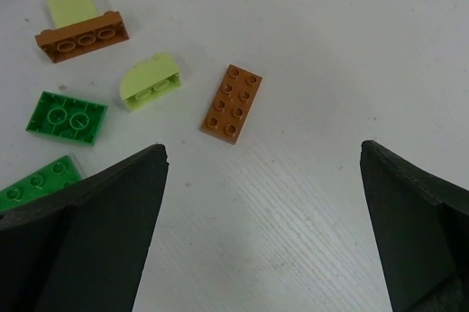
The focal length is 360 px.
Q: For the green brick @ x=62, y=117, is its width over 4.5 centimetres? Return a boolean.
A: false
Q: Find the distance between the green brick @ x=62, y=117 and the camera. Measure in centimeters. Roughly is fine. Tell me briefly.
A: The green brick @ x=62, y=117 has a depth from the camera of 27 centimetres.
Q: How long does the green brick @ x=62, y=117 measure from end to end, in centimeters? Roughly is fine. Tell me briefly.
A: The actual length of the green brick @ x=62, y=117 is close to 5 centimetres.
